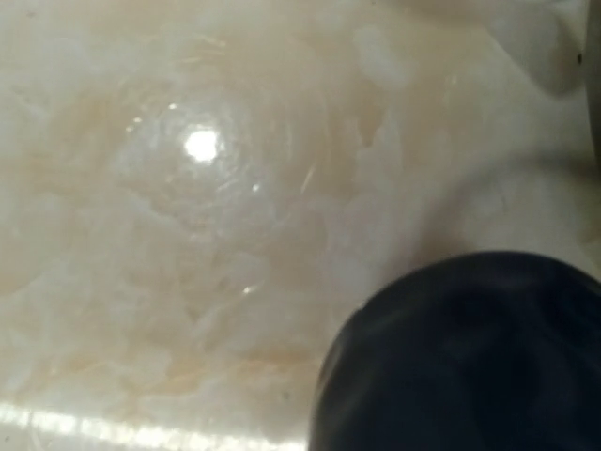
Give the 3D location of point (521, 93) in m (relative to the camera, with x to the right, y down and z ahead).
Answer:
(0.079, -0.046, 0.155)

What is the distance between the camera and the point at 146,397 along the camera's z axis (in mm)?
159

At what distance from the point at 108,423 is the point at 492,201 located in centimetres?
15.6

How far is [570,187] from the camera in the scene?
0.155 m

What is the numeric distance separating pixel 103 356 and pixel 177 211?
0.058 m

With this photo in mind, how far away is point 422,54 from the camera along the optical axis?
0.511ft

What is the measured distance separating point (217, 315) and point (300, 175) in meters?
0.054

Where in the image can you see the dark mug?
[470, 357]

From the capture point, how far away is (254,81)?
15.7cm

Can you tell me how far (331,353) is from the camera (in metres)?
0.155

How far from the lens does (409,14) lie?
156 mm

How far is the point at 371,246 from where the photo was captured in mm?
157

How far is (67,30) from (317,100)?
9.6cm

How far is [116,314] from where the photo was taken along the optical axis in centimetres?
15.9

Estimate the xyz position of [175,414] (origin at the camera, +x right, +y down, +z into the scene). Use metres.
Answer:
(-0.042, 0.066, 0.159)
